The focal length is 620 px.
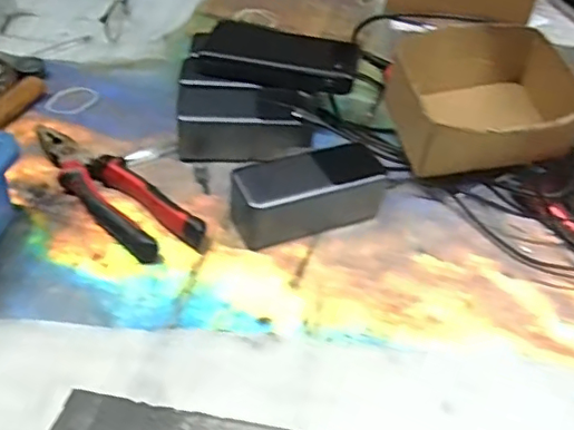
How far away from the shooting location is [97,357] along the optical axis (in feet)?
1.401

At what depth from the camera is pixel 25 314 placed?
447 millimetres

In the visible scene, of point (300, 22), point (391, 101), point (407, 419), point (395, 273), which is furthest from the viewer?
point (300, 22)

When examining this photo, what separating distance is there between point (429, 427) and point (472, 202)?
0.784 ft

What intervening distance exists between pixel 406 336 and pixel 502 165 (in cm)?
20.7

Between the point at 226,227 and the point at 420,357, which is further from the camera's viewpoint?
the point at 226,227

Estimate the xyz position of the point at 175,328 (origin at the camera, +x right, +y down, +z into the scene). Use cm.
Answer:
(-8.2, 8.3, 45.6)

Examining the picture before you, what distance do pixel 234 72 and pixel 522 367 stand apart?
37.0 cm

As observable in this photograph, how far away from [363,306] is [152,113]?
1.075 ft

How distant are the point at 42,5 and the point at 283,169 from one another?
0.470 meters

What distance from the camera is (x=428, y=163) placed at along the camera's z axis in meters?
0.543

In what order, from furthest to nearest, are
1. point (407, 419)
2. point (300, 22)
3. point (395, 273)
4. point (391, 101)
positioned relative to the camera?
point (300, 22), point (391, 101), point (395, 273), point (407, 419)

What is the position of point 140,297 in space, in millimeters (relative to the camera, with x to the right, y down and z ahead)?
(-111, 63, 471)

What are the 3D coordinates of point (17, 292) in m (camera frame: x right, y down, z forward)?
(-0.201, 0.058, 0.463)

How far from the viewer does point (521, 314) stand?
1.596ft

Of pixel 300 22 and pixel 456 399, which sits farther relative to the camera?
pixel 300 22

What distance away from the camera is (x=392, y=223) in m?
0.560

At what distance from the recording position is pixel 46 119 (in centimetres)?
62.0

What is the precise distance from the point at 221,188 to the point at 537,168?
0.302 m

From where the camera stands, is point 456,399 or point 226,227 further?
point 226,227

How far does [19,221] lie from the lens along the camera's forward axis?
1.703ft

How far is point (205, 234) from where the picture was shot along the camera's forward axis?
520mm

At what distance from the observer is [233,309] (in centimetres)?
47.2
